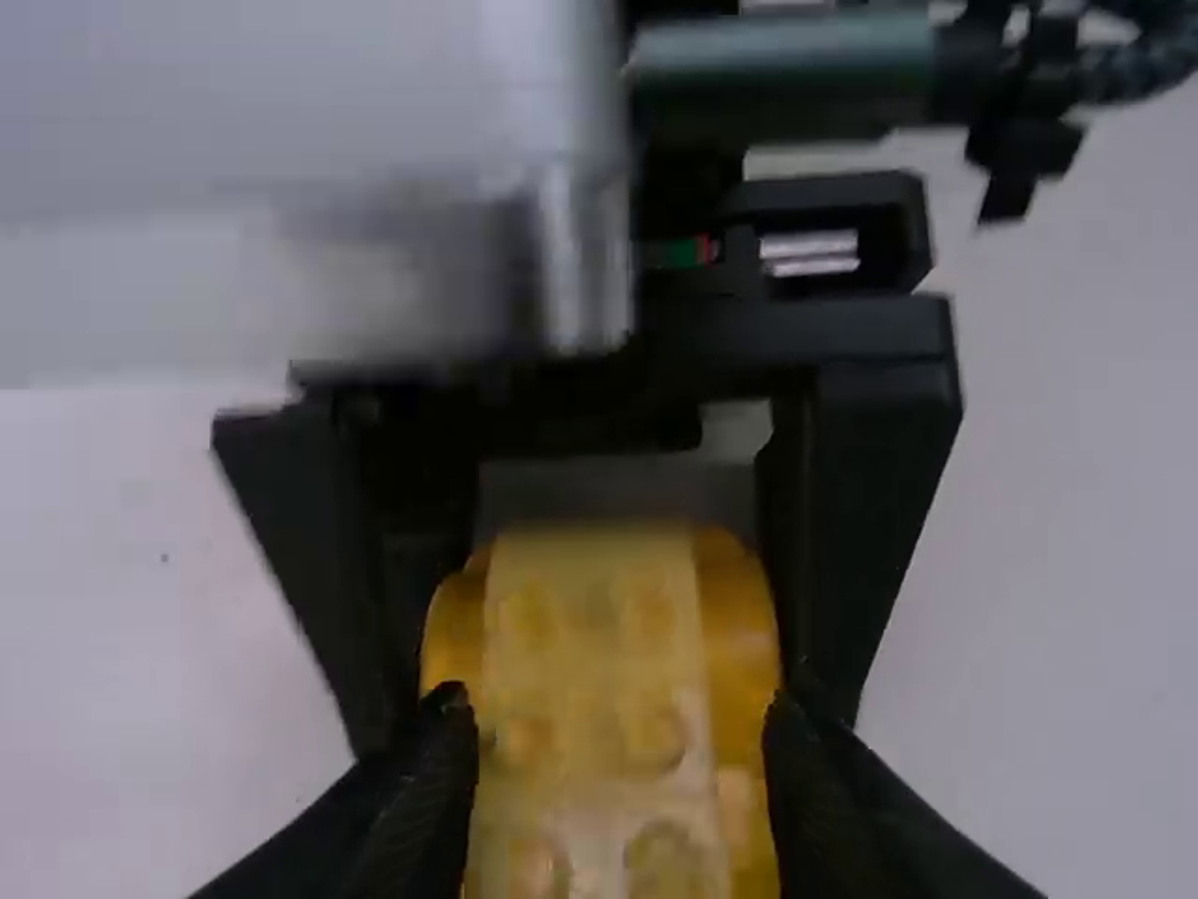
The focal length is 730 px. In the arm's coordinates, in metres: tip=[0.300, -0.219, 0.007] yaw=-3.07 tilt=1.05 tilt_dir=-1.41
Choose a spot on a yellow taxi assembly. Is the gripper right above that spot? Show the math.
Yellow taxi assembly: pixel (596, 656)
Spot straight below the gripper: (623, 730)
Offset right in the image ≈ -0.004 m
Offset up in the image ≈ 0.010 m
Image right, in the arm's axes = (cos(yaw), sin(yaw)) = (cos(-3.07), sin(-3.07)) = (-0.997, -0.072)
Image up, in the arm's axes = (-sin(yaw), cos(yaw)) = (0.072, -0.997)
Move = offset right * image right + offset up * image up = -0.004 * (-0.997, -0.072) + 0.010 * (0.072, -0.997) = (0.005, -0.010) m
Goal = tip + move = (0.300, -0.219) + (0.005, -0.010) = (0.305, -0.229) m
Distance to move = sqrt(0.005^2 + (-0.010)^2) = 0.011 m
Lined up (within 0.02 m)? 0.011 < 0.02, so yes
